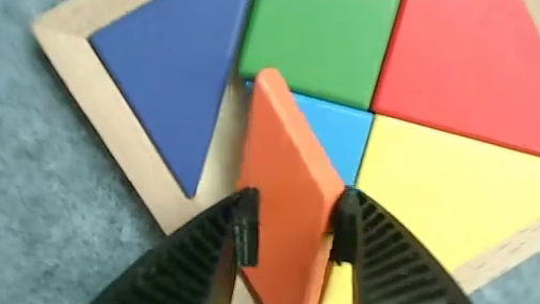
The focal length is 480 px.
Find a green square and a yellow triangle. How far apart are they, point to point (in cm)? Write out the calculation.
Green square: at (323, 10), depth ≈ 12.2 cm
Yellow triangle: at (465, 192), depth ≈ 13.2 cm
Offset across the image ≈ 6.1 cm
Depth offset = 13.2 - 12.2 = 1.0 cm
Total distance = sqrt(offset across the image^2 + depth offset^2) = sqrt(6.1^2 + 1.0^2) = 6.2 cm
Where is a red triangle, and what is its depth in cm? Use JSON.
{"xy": [469, 71], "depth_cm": 12.8}
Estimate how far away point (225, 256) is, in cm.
10.3
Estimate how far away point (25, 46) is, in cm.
12.5
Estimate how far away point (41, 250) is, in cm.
13.2
